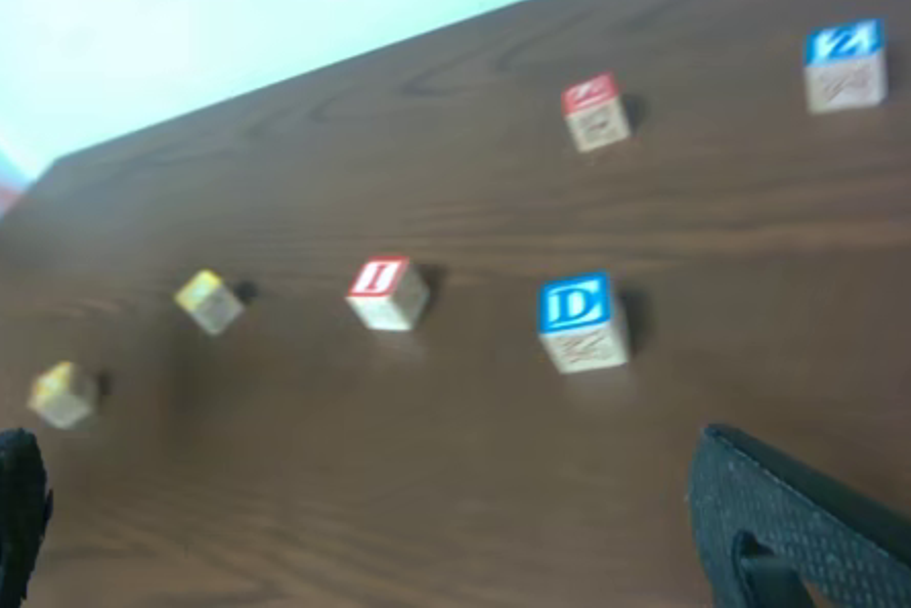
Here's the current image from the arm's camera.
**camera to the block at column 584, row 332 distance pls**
28.1 centimetres

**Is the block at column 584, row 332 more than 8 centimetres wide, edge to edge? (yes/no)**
no

